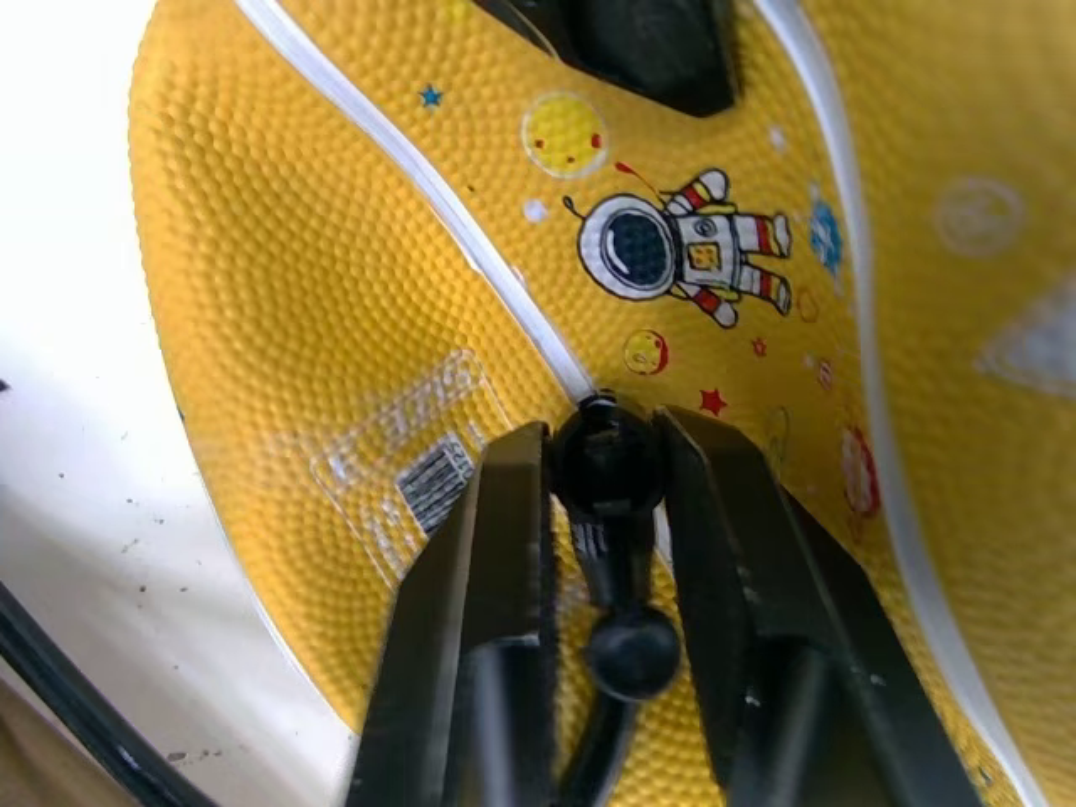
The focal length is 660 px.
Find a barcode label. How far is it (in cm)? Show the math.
Pixel: (431, 486)
Edge pixels: (410, 509), (468, 456)
Size in pixels = sqrt((468 - 410)**2 + (509 - 456)**2) = 79 px
True size ~ 1.3 cm
Distance from the camera = focal length * true size / size in pixels = 660 * 1.3 / 79 = 10.9 cm
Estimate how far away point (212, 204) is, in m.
0.091
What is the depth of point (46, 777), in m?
0.142
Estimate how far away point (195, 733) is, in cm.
16.4
